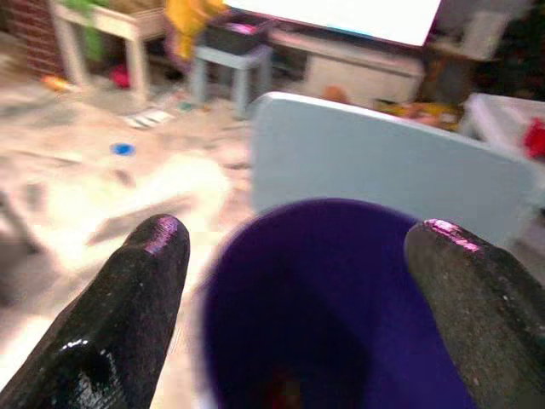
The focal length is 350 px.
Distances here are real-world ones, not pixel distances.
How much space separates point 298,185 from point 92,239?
776mm

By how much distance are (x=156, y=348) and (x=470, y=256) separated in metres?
0.071

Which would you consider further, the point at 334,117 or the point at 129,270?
the point at 334,117

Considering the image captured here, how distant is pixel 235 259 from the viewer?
0.969 feet

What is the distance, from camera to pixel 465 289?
7.5cm

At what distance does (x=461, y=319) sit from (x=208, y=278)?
0.657 feet

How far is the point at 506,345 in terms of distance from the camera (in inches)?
2.46

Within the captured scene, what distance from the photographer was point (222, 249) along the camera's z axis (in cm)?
27.8

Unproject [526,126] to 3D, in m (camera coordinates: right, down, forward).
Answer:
(0.666, -0.202, 0.907)

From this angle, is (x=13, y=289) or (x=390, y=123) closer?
(x=390, y=123)

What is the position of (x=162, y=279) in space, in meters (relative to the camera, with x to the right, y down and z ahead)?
(-0.025, 0.017, 0.076)

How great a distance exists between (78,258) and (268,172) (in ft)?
2.396

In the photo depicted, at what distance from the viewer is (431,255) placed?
0.296 feet

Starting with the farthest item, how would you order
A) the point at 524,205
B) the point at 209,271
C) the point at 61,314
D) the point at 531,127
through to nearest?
the point at 531,127 > the point at 524,205 > the point at 209,271 > the point at 61,314

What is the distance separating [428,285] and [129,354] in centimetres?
7.4

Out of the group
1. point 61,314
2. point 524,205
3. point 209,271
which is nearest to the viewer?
point 61,314

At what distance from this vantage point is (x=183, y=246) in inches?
3.65

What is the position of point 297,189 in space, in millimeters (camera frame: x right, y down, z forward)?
(33, -19, 497)

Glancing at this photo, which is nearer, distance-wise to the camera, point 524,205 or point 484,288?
point 484,288

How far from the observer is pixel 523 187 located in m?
0.415

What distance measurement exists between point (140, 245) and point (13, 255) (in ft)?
3.618

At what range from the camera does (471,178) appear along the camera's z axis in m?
0.427

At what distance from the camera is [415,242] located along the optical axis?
0.321 ft
